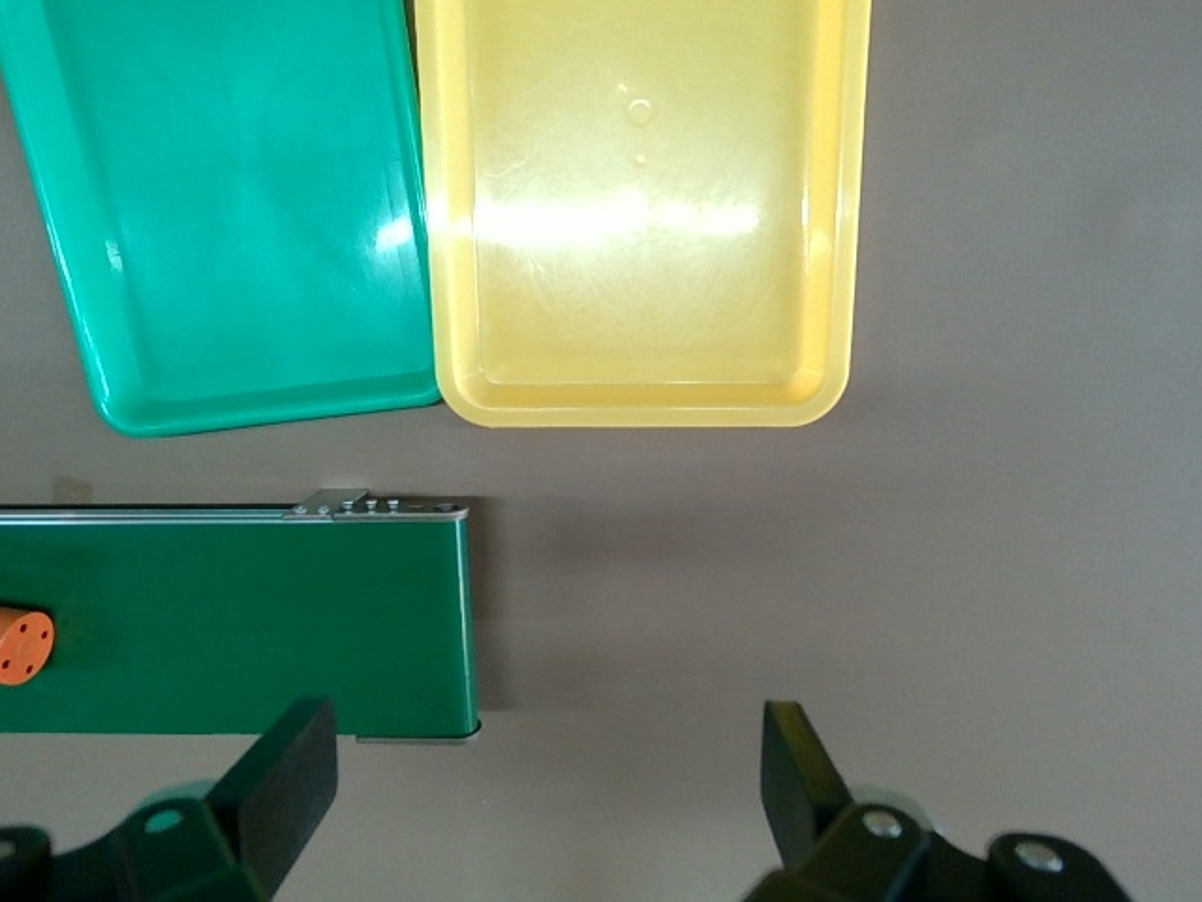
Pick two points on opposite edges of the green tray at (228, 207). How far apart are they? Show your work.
Physical size ≈ 24.3 cm
Opposite edges: (44, 221), (422, 191)
Apparent size = √((422 - 44)² + (221 - 191)²) = 379 px
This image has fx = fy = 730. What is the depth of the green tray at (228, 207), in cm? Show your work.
Depth = focal length × physical size / apparent size = 730 × 24.3 / 379 = 46.8 cm
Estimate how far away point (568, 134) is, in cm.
46.0
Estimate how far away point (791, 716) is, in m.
0.14
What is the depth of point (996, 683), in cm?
53.1
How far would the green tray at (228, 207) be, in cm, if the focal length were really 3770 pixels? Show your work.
Depth = focal length × physical size / apparent size = 3770 × 24.3 / 379 = 241.7 cm
